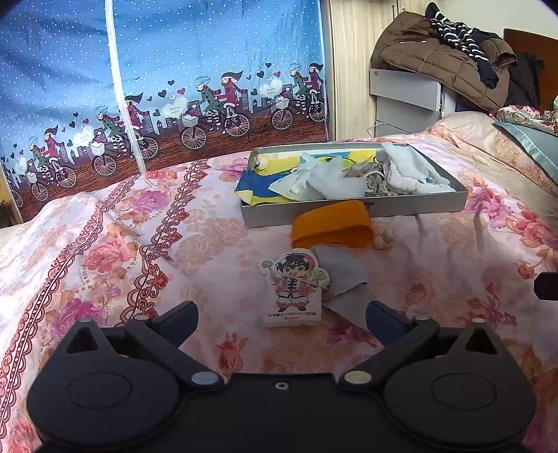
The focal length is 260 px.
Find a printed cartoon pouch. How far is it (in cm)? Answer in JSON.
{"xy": [297, 280], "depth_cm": 26.2}
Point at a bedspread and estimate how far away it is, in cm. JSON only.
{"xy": [153, 241], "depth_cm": 34.1}
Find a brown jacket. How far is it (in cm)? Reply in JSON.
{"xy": [407, 44], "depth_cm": 73.4}
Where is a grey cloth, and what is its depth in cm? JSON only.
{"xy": [347, 296], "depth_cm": 24.3}
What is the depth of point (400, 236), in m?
0.314
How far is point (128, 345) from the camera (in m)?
0.078
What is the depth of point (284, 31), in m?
0.811
